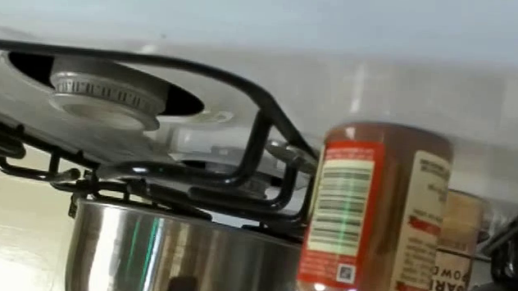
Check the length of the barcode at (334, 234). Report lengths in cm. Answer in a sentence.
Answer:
Judging from the image, the barcode at (334, 234) is about 3.1 centimeters long.
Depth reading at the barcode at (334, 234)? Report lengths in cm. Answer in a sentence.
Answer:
The z-distance from the camera to the barcode at (334, 234) is 19.8 centimeters.
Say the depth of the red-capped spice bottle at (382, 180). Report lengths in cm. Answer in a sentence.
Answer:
The red-capped spice bottle at (382, 180) is at a depth of 19.4 centimeters.
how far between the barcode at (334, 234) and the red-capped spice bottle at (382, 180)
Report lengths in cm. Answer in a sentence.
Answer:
The actual distance between the barcode at (334, 234) and the red-capped spice bottle at (382, 180) is close to 2.3 centimeters.
